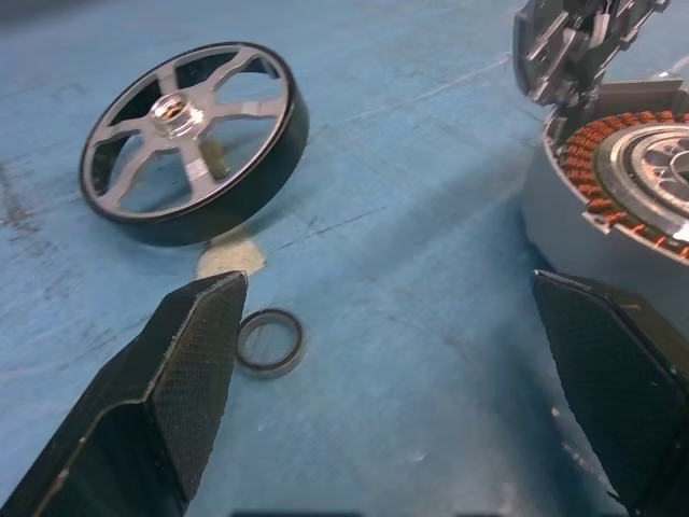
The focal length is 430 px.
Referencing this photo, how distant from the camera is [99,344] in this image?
12.2 centimetres

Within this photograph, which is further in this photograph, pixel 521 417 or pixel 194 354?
pixel 521 417

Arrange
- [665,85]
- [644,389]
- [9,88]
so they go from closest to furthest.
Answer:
[644,389], [665,85], [9,88]

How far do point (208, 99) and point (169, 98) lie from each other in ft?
0.04

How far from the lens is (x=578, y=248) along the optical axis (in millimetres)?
107

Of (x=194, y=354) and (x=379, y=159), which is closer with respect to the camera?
(x=194, y=354)

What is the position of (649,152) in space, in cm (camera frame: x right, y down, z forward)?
(9.2, -3.3, 12.5)

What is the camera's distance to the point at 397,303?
127 millimetres

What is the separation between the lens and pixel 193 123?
0.14m

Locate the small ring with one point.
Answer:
(269, 341)

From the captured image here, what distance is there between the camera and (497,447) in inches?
3.89

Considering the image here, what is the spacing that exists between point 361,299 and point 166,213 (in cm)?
6.5

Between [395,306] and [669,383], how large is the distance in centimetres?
7.3

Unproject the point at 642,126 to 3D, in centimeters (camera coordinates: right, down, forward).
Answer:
(9.6, -4.3, 13.3)

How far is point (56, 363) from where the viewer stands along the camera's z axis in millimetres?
119

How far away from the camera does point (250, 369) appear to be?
0.11m

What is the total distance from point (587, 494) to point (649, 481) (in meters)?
0.03

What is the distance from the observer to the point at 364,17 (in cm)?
28.2

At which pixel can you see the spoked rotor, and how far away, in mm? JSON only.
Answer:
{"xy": [194, 128], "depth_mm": 141}
